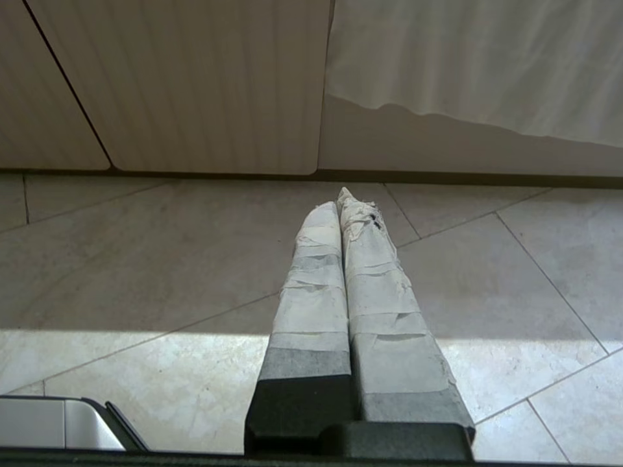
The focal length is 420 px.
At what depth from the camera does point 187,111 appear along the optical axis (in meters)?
0.739

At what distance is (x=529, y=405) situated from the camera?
0.697 meters

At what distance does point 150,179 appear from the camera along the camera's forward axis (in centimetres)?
93.2

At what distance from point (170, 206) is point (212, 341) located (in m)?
0.324

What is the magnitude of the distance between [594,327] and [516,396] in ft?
0.727

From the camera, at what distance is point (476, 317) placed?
0.780 m

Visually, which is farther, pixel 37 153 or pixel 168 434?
pixel 37 153

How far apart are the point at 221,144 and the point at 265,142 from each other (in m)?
0.087

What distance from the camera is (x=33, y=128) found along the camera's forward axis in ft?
2.519

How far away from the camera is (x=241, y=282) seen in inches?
31.44

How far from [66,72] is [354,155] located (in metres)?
0.532

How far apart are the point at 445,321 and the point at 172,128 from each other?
0.624 meters

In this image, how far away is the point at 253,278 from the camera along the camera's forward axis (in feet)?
2.636

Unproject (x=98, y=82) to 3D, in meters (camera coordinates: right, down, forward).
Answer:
(-0.355, -0.252, 0.683)

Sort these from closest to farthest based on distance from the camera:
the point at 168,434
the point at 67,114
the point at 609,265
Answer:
1. the point at 168,434
2. the point at 67,114
3. the point at 609,265

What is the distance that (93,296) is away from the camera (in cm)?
77.0

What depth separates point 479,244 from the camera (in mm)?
868

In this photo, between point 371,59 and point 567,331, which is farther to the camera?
point 567,331

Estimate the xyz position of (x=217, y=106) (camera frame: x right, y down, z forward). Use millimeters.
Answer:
(-165, -224, 728)

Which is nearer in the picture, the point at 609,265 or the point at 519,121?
the point at 519,121

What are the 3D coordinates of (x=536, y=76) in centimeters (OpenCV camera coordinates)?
(36.9, -25.7, 68.3)

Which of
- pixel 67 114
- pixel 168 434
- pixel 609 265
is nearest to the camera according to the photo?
pixel 168 434

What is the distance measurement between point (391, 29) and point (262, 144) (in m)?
0.318
